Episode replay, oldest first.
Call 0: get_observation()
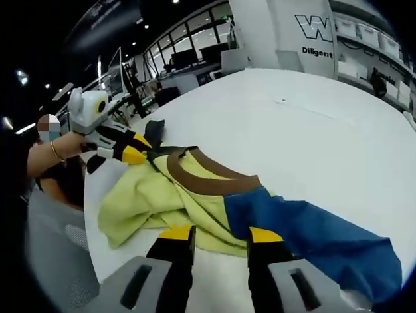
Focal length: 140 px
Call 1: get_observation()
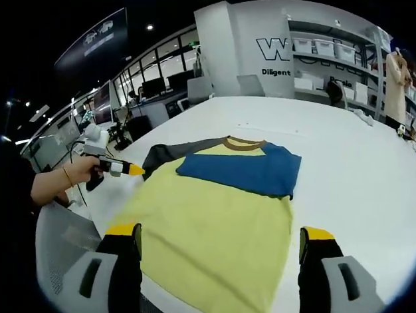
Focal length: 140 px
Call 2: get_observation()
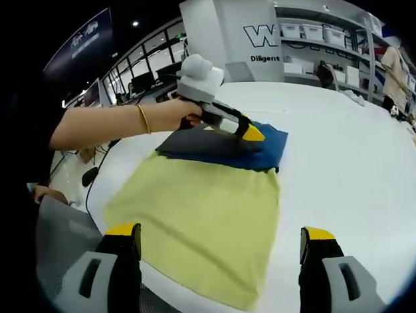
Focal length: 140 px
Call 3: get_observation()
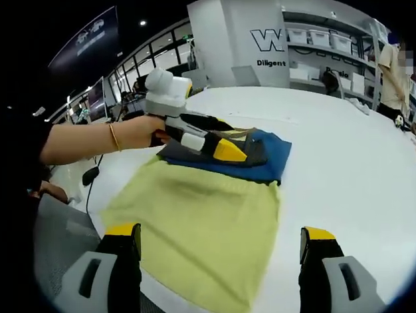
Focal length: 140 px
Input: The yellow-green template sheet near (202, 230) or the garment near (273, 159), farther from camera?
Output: the garment
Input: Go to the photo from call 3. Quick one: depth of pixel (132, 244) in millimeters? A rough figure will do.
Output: 69 millimeters
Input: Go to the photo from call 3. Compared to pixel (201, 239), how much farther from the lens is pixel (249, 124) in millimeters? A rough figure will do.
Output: 259 millimeters
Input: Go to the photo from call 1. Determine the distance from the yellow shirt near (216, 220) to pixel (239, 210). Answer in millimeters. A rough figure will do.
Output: 47 millimeters
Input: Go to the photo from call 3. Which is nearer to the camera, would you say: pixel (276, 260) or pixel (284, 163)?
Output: pixel (276, 260)
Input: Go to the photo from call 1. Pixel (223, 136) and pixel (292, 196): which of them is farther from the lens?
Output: pixel (223, 136)
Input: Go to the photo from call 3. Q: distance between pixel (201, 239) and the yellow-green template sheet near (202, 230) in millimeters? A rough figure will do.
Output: 16 millimeters
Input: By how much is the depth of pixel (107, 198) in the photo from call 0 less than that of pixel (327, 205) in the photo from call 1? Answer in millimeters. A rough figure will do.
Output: 32 millimeters
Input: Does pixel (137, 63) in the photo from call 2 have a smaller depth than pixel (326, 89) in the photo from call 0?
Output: no
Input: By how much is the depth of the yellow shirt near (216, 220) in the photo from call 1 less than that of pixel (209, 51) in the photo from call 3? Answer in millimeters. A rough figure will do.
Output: 1819 millimeters
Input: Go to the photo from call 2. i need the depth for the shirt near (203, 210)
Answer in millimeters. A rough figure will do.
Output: 220 millimeters
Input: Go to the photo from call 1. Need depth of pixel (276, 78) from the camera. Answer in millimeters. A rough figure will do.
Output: 2027 millimeters
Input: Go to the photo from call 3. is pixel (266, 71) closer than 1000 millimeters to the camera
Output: no
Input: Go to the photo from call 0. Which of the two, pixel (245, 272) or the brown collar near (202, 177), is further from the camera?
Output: the brown collar near (202, 177)
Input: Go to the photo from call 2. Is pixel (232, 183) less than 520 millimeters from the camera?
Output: yes
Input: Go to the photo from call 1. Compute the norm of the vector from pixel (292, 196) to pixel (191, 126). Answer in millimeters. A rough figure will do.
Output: 538 millimeters
